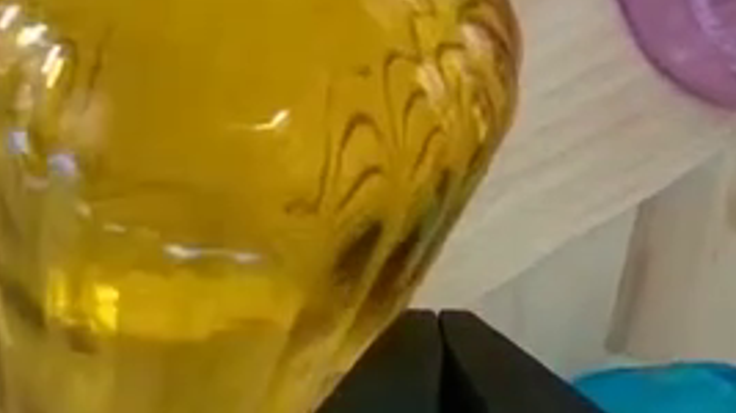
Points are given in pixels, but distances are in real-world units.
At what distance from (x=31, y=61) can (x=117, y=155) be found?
0.44 inches

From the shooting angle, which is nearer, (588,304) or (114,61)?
(114,61)

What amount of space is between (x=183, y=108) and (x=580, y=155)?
0.135 meters

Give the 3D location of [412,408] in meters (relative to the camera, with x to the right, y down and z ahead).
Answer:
(0.004, 0.017, 0.077)

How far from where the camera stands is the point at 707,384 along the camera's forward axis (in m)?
0.291

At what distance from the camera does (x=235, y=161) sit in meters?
0.082

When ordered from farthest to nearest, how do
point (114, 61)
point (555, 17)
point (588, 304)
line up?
point (588, 304) → point (555, 17) → point (114, 61)

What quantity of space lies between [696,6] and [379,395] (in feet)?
0.487

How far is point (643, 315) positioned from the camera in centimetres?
37.3

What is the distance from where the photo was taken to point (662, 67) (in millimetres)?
207

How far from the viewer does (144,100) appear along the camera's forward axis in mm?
79

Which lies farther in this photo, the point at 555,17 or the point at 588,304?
the point at 588,304

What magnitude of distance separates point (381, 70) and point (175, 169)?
2.1 centimetres

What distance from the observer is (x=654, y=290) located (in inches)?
14.82

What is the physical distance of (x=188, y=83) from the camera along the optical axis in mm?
80

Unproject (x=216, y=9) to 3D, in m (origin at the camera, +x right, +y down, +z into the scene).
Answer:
(-0.013, -0.017, 0.079)

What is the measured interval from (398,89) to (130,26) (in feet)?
0.083

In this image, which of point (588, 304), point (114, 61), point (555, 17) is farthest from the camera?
point (588, 304)

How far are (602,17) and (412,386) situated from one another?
14.6cm

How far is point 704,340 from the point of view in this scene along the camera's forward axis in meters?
0.382

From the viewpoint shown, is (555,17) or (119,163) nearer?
(119,163)

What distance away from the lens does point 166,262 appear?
0.275 ft

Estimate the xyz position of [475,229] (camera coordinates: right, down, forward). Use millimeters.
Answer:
(22, 5, 188)
